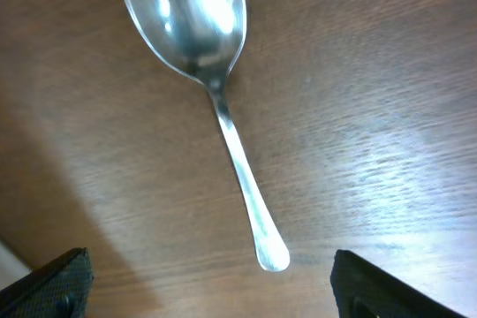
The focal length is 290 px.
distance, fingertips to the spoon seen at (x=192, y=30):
86 mm
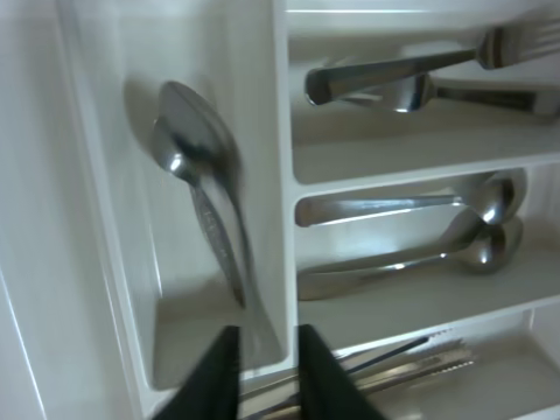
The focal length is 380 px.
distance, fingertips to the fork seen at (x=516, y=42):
260 mm
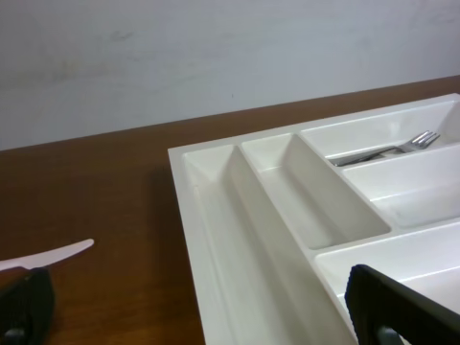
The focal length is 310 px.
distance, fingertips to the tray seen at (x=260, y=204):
250 mm
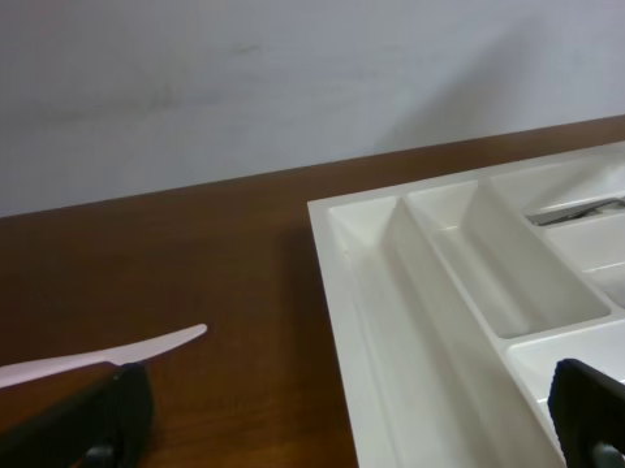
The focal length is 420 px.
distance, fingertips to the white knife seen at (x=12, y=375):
375 mm
